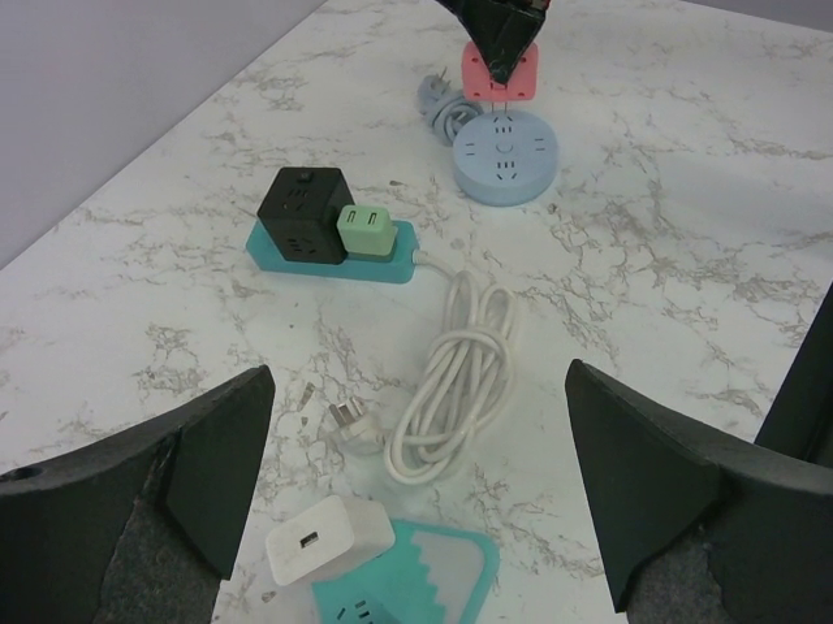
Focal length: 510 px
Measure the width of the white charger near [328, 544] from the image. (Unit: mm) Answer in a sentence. Width-wise, the white charger near [328, 544] comes in at 32 mm.
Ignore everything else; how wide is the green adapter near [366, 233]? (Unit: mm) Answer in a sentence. The estimated width of the green adapter near [366, 233] is 48 mm.
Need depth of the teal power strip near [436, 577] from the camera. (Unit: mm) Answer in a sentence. The camera is separated from the teal power strip near [436, 577] by 305 mm.
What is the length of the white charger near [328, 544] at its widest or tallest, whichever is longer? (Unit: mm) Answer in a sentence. Judging from the image, the white charger near [328, 544] is about 77 mm long.
